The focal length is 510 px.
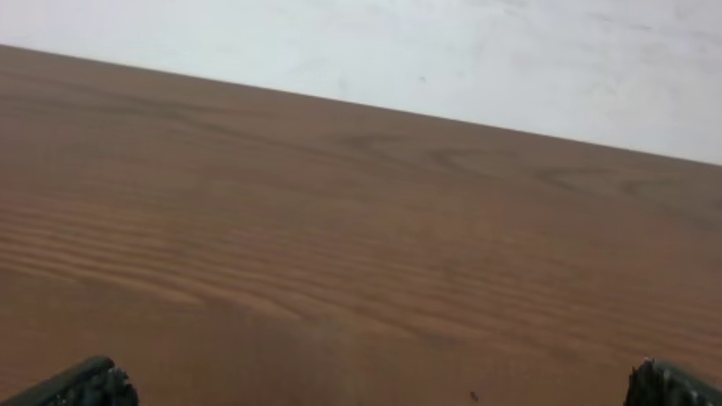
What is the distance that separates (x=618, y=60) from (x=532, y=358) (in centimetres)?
38.6

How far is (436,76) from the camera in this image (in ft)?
1.886

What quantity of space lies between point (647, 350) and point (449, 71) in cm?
35.6

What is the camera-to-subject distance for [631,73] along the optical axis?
21.70 inches

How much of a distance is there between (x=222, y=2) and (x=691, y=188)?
546mm

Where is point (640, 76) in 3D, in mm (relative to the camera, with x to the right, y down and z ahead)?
(310, -140, 552)

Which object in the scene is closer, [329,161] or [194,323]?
[194,323]

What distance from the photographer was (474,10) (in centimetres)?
53.4

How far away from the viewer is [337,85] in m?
0.593

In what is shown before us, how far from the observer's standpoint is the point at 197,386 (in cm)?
26.8

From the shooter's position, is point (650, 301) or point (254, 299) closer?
point (254, 299)

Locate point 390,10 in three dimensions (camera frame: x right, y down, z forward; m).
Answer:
(0.032, -0.204, 0.543)

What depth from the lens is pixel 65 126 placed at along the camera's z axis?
472mm

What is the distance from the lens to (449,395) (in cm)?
28.1

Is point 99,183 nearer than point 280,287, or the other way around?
point 280,287

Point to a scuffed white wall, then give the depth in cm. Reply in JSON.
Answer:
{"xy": [537, 21], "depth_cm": 53.3}

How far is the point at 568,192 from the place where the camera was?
49.1cm

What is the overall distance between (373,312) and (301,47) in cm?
35.4
